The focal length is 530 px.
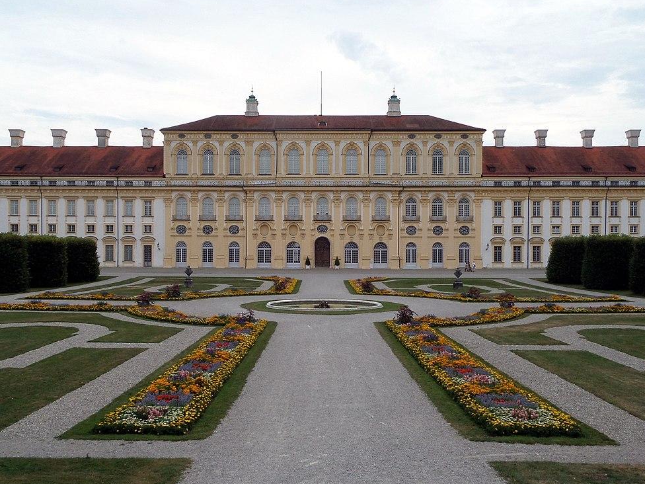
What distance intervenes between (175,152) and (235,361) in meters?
54.1

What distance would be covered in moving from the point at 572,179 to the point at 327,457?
64.6m

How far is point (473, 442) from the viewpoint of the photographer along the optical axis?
9405 mm

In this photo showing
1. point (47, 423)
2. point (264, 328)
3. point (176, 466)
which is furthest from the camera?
point (264, 328)

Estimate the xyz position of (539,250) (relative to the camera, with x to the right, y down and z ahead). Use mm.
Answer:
(26387, 1023, 64926)

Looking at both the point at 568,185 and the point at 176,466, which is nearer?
the point at 176,466

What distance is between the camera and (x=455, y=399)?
11809 millimetres

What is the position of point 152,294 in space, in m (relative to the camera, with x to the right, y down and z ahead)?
(-10.03, 3.10, 31.14)

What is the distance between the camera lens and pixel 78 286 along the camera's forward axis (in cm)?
4015

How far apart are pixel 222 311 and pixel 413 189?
42156 millimetres

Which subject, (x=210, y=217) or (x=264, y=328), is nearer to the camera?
(x=264, y=328)

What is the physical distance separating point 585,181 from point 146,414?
65637 mm

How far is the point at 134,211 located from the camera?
6476 centimetres

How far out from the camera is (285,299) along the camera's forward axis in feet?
102

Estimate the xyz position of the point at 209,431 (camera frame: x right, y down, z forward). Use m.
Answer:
(-2.12, 3.55, 9.84)

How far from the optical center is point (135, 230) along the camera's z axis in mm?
64693

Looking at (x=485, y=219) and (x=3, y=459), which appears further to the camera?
(x=485, y=219)

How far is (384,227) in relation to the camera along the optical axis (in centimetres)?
6380

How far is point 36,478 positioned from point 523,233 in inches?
2517

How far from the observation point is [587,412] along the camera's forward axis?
1109 centimetres

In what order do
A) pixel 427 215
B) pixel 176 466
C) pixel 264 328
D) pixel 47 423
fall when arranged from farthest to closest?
pixel 427 215 > pixel 264 328 > pixel 47 423 > pixel 176 466

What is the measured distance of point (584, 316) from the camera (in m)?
25.0

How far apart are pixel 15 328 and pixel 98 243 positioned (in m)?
46.7
